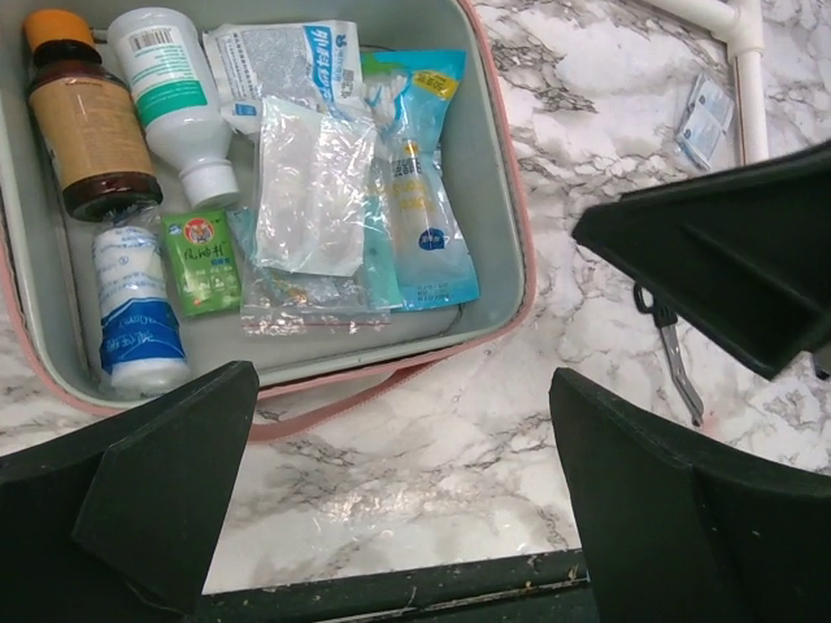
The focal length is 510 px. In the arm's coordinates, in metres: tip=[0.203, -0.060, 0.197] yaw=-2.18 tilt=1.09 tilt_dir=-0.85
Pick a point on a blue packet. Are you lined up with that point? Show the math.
Blue packet: at (410, 87)
Going straight down, the gripper lands at: (312, 388)
Offset right in the picture: about 0.061 m
Offset up in the picture: about 0.189 m
Picture right, in the arm's axes = (cos(yaw), sin(yaw)) = (cos(-2.18), sin(-2.18)) = (-0.572, -0.820)
Picture up, in the arm's axes = (-sin(yaw), cos(yaw)) = (0.820, -0.572)
Move = offset right * picture right + offset up * picture up = 0.061 * (-0.572, -0.820) + 0.189 * (0.820, -0.572) = (0.120, -0.158) m
Target = tip + move = (0.203, -0.060) + (0.120, -0.158) = (0.323, -0.218) m
Distance to move = sqrt(0.120^2 + (-0.158)^2) = 0.198 m
Lined up (within 0.02 m)? 0.198 >= 0.02, so no
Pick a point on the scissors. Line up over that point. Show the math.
Scissors: at (679, 379)
Going straight down, the gripper lands at: (312, 388)
Offset right in the picture: about 0.356 m
Offset up in the picture: about 0.012 m
Picture right, in the arm's axes = (cos(yaw), sin(yaw)) = (cos(-2.18), sin(-2.18)) = (-0.572, -0.820)
Picture up, in the arm's axes = (-sin(yaw), cos(yaw)) = (0.820, -0.572)
Move = offset right * picture right + offset up * picture up = 0.356 * (-0.572, -0.820) + 0.012 * (0.820, -0.572) = (-0.194, -0.299) m
Target = tip + move = (0.203, -0.060) + (-0.194, -0.299) = (0.009, -0.359) m
Distance to move = sqrt((-0.194)^2 + (-0.299)^2) = 0.356 m
Lined up before the move (within 0.02 m)? 0.356 >= 0.02, so no
